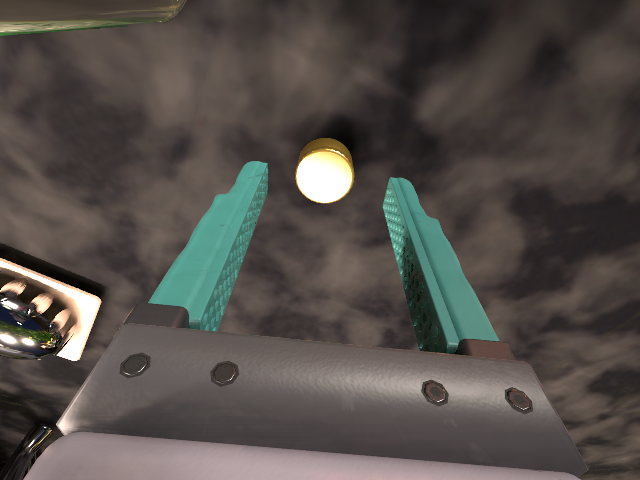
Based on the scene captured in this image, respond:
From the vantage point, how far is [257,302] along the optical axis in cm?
25.6

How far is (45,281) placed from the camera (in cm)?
23.6

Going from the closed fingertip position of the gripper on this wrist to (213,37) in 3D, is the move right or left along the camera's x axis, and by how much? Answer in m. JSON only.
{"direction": "left", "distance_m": 0.054}

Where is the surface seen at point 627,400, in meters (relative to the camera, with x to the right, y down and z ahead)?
(0.300, 0.157, 0.319)

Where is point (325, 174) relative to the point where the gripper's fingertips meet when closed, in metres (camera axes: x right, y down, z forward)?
(-0.001, -0.006, 0.006)

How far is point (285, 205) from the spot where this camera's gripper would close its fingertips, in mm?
47

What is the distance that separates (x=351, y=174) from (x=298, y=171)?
2.8cm

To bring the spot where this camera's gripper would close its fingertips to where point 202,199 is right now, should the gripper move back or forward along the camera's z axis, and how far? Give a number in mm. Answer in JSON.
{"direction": "forward", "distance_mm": 39}

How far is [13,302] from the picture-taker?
0.228 meters

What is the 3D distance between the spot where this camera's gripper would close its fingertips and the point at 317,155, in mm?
16

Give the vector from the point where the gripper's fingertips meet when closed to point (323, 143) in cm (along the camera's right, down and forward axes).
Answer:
(-0.2, -2.3, 0.5)

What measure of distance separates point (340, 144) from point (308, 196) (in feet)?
0.108

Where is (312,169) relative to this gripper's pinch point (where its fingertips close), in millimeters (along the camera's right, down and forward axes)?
(-8, -9, 4)

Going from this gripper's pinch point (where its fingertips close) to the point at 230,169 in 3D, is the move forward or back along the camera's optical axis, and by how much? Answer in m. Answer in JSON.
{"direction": "forward", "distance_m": 0.027}

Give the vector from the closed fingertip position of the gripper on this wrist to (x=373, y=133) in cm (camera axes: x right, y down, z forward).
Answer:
(2.6, -3.0, 1.2)

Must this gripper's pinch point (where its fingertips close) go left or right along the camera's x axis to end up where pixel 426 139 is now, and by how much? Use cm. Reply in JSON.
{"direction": "right", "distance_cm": 5.5}

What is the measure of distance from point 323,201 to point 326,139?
0.109 ft

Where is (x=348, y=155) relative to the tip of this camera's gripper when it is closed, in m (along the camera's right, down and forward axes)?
(0.011, -0.017, 0.008)

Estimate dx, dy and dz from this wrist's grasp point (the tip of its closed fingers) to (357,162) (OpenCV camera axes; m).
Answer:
(0.018, -0.017, 0.022)

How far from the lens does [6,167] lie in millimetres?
196
